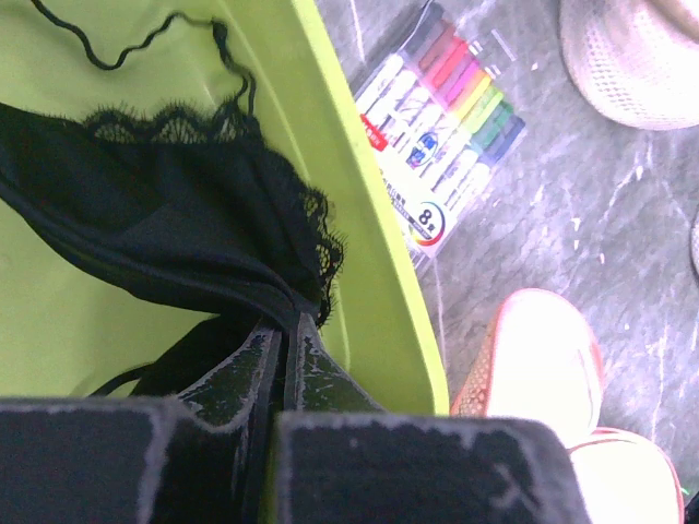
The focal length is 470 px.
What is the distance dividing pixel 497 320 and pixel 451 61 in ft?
0.481

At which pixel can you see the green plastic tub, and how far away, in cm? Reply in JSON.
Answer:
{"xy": [379, 284], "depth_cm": 20.3}

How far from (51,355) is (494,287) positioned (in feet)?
0.853

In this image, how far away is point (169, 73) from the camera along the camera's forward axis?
20.7 centimetres

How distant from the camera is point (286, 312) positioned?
0.437 feet

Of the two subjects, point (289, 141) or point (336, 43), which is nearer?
point (289, 141)

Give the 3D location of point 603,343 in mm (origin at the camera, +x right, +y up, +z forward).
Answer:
(197, -63, 382)

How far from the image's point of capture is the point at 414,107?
0.262 m

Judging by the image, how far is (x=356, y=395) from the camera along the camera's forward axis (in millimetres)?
82

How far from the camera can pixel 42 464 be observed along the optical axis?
0.030 meters

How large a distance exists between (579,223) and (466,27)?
0.161 meters

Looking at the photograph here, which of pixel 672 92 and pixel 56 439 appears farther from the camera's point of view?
pixel 672 92

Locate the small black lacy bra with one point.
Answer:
(155, 207)

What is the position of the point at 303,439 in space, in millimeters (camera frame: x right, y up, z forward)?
(-3, -12, 32)

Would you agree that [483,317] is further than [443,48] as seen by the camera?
Yes

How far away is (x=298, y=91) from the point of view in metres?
0.178

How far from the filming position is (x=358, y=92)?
0.248 m

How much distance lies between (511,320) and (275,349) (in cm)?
17.2

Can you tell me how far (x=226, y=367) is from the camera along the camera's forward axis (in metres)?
0.093
